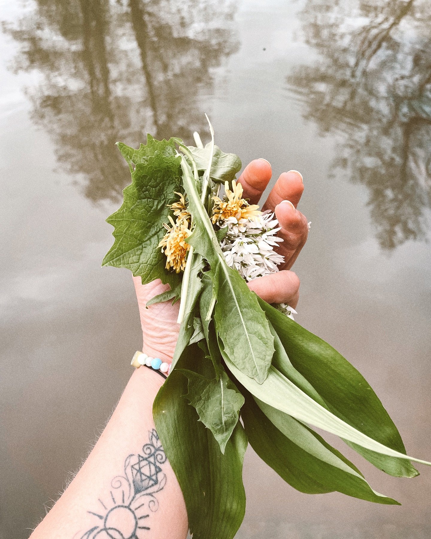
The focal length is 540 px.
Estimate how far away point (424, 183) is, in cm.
56.0
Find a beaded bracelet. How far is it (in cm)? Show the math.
Location: (150, 363)
Edges: (133, 357), (170, 370)
Apparent span = √((170 - 133)² + (370 - 357)²) = 39 px
True span ≈ 3.1 cm
Depth = focal length × true span / apparent span = 540 × 3.1 / 39 = 42.9 cm
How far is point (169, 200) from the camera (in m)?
0.360
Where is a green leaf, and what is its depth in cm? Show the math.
Location: (231, 295)
Edges: (183, 156), (263, 379)
Apparent span = √((263 - 183)² + (379 - 156)²) = 237 px
True span ≈ 13.7 cm
Depth = focal length × true span / apparent span = 540 × 13.7 / 237 = 31.2 cm
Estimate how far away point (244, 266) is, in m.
0.362
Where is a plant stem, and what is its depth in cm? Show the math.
Location: (202, 200)
Edges: (181, 323), (206, 114)
Apparent span = √((206 - 181)² + (323 - 114)²) = 210 px
True span ≈ 13.0 cm
Depth = focal length × true span / apparent span = 540 × 13.0 / 210 = 33.4 cm
